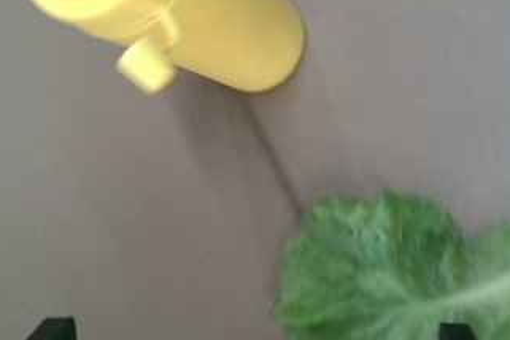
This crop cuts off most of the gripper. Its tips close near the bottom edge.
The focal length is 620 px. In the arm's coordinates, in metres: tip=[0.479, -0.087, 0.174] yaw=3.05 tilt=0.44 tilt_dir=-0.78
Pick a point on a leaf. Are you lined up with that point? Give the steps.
Leaf: pixel (428, 293)
Going straight down, the gripper lands at: (387, 276)
Gap right in the image ≈ 0.019 m
Gap up in the image ≈ -0.008 m
Image right, in the arm's axes = (cos(yaw), sin(yaw)) = (cos(3.05), sin(3.05)) = (-0.996, 0.091)
Image up, in the arm's axes = (-sin(yaw), cos(yaw)) = (-0.091, -0.996)
Move = gap right × image right + gap up × image up = 0.019 × (-0.996, 0.091) + (-0.008) × (-0.091, -0.996) = (-0.018, 0.010) m
Goal = tip + move = (0.479, -0.087) + (-0.018, 0.010) = (0.461, -0.077) m
Length of the move = √((-0.018)² + 0.010²) = 0.021 m
Lined up (within 0.02 m)? 0.021 ≥ 0.02, so no
